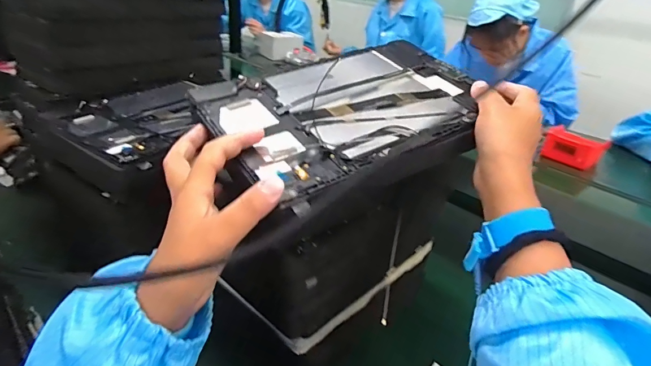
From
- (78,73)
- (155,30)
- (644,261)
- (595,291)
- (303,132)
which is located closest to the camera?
(595,291)

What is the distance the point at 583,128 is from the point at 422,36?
111.6 centimetres

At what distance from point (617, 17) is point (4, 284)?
90.48 inches

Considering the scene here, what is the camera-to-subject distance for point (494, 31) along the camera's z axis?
1219 mm

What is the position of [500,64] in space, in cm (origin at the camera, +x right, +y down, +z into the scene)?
(58.3, -39.6, 130.9)

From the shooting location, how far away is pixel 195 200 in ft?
0.771

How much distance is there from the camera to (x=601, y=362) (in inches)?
8.10

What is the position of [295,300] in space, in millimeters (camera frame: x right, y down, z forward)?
(-25, 99, 329)

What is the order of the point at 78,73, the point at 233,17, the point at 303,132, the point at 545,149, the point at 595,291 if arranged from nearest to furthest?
the point at 595,291, the point at 303,132, the point at 78,73, the point at 545,149, the point at 233,17

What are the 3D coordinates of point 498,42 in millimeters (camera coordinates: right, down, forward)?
(541, -440, 1232)

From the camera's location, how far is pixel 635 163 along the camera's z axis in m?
1.108

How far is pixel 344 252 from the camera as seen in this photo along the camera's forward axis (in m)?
0.342

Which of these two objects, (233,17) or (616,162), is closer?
(616,162)

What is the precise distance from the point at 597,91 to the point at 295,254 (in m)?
2.210

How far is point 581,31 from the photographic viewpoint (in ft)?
6.245

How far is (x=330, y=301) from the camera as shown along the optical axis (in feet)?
1.205

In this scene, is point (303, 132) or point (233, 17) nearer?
point (303, 132)

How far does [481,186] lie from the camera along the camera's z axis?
303 millimetres

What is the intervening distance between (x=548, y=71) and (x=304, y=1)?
121.2 centimetres

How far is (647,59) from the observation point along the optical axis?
1732mm

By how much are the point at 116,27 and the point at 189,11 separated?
0.343 feet

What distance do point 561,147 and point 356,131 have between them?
36.24 inches

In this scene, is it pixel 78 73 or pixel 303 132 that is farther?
pixel 78 73
